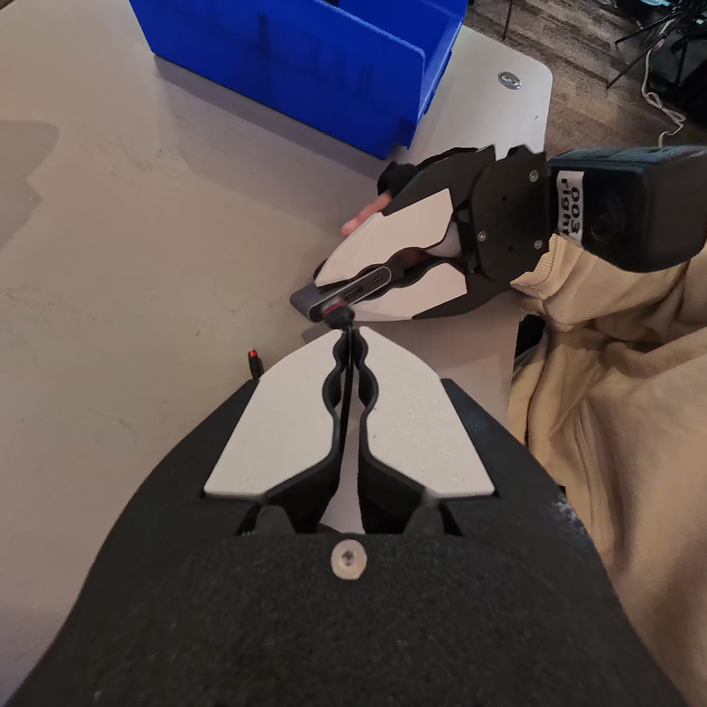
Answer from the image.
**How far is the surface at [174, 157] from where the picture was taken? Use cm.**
around 27.5 centimetres

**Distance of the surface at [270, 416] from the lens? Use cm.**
around 8.1 centimetres

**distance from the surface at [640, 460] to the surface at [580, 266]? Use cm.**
around 18.7 centimetres

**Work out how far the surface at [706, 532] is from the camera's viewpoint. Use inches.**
around 9.1 inches

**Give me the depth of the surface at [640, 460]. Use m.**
around 0.272 metres

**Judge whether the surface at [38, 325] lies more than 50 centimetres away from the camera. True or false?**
false

